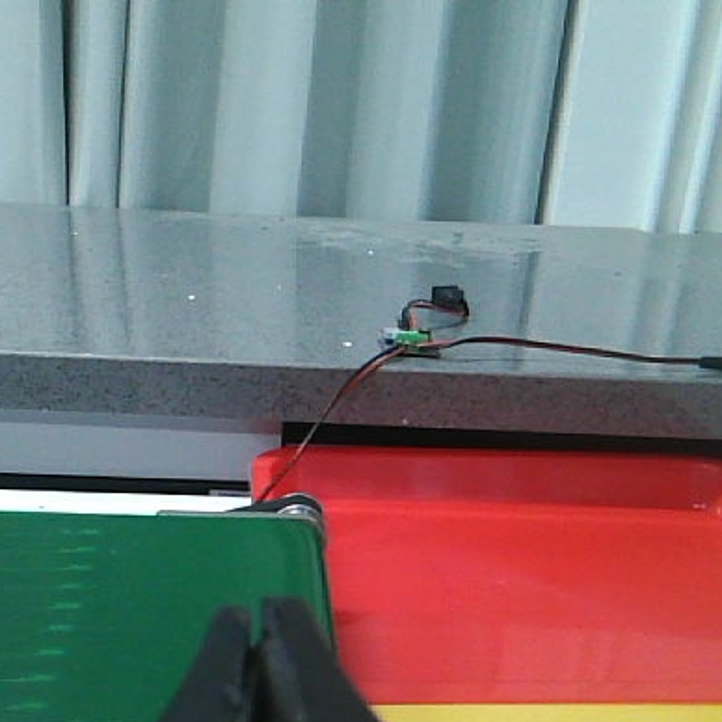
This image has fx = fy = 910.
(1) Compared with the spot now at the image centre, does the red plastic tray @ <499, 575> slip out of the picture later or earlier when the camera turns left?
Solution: earlier
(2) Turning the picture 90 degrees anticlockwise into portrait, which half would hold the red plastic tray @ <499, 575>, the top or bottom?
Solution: top
